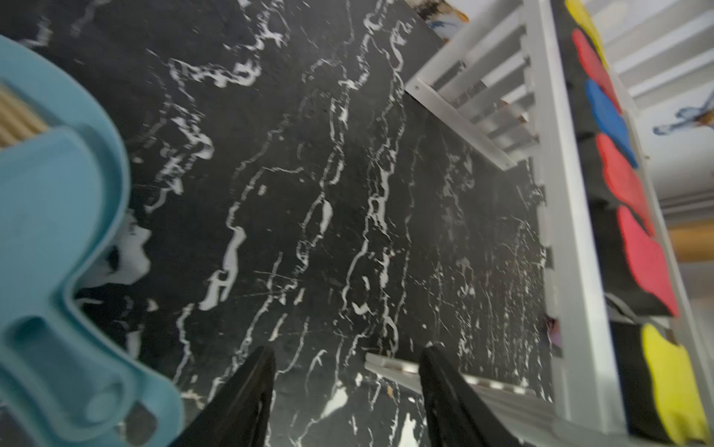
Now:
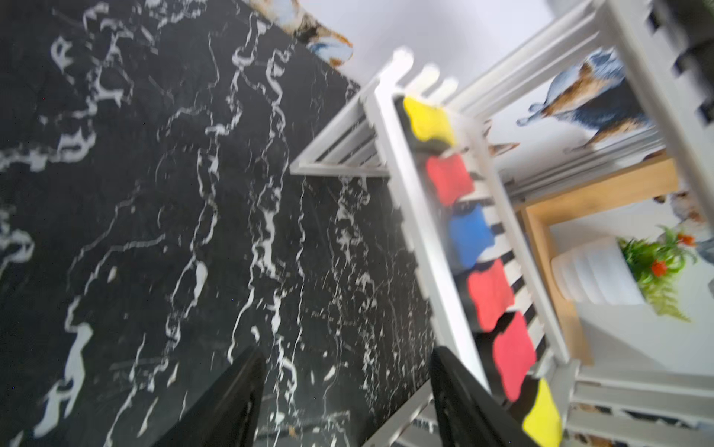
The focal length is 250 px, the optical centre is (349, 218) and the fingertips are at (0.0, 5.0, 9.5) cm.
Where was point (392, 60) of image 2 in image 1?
out of view
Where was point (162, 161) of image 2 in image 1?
[305, 101]
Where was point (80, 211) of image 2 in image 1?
[245, 129]
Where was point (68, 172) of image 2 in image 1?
[240, 94]
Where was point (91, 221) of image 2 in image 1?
[251, 139]
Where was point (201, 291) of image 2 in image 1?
[326, 228]
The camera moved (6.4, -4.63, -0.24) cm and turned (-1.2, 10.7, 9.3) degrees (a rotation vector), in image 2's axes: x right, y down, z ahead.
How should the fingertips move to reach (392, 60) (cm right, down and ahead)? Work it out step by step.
Match in image 1: out of view, so can't triangulate
Estimated depth: about 18.6 cm
Right of the camera: about 3.2 cm
Down from the camera: about -11.0 cm
From the fingertips = (right, down, depth) - fingertips = (3.2, -11.0, 18.6) - (0.0, 5.0, 9.5) = (3.2, -16.0, 9.1) cm
Would the fingertips close on that exact spot? no
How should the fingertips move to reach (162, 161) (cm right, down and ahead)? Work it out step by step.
Match in image 1: (305, 101)
Lens distortion: small
With the camera's turn undone = (305, 101) rotated by (1.2, -10.7, -9.3) degrees = (233, 100)
Parallax in x = 233 - 162 = 71 px
Pixels from centre = 233 - 349 = -116 px
Depth = (focal length * move right - pixels from centre * move ahead) / parallax = (250 * 6.4 - (-116) * (-0.24)) / 71 = (1600 - 27.84) / 71 = 1572.16 / 71 = 22.1 cm
Right of the camera: about -16.5 cm
Down from the camera: about -4.7 cm
From the fingertips = (right, down, depth) - fingertips = (-16.5, -4.7, 22.1) - (0.0, 5.0, 9.5) = (-16.5, -9.7, 12.6) cm
Would the fingertips close on that exact spot? no
